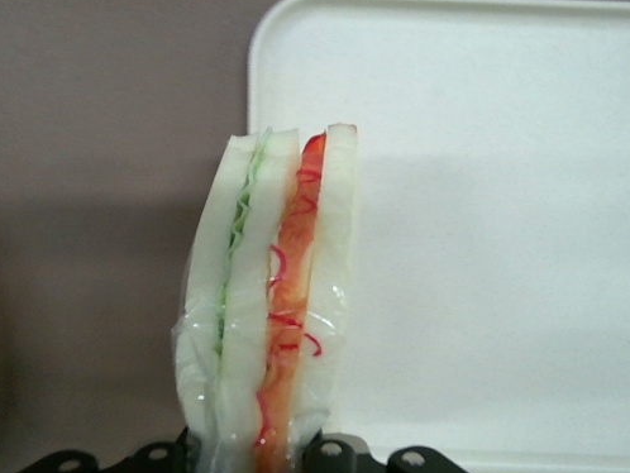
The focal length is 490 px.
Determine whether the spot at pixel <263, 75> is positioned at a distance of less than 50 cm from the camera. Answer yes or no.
yes

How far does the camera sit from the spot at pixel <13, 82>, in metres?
0.255 m.

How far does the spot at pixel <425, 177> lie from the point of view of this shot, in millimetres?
Its depth is about 257 mm.

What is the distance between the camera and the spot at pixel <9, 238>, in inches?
Around 10.7 in.

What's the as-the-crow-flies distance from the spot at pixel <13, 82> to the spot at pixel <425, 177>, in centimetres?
Around 21.9 cm, point to point.

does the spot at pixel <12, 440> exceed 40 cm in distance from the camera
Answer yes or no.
no

